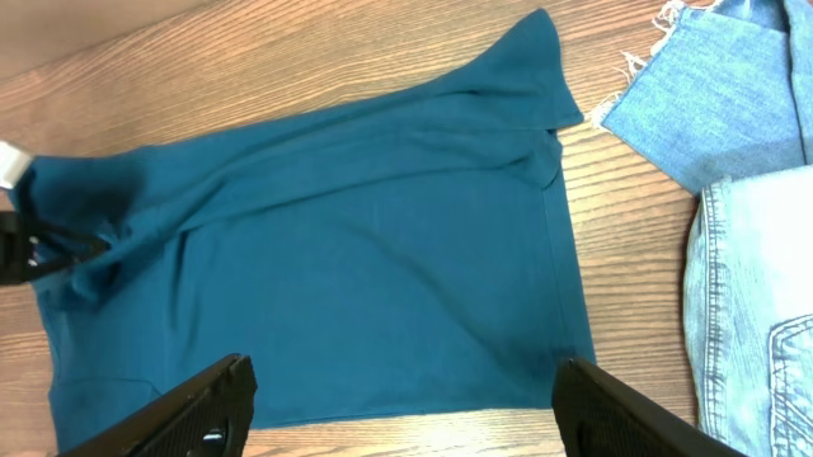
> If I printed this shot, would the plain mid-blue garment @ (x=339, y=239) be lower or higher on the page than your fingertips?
The plain mid-blue garment @ (x=339, y=239) is higher in the shot.
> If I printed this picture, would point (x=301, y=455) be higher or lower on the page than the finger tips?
In the picture, point (x=301, y=455) appears lower than the finger tips.
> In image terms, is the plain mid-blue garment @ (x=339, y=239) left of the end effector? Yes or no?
Yes.
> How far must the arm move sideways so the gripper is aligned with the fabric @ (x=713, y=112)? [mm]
263 millimeters to the right, roughly.
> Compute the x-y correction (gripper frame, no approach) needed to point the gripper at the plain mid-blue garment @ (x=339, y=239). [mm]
Move the gripper 70 millimeters to the left and 127 millimeters down.
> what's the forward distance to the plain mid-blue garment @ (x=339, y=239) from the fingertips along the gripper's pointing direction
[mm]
Still 328 millimeters.
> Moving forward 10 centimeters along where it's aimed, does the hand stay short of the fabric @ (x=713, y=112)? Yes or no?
Yes.
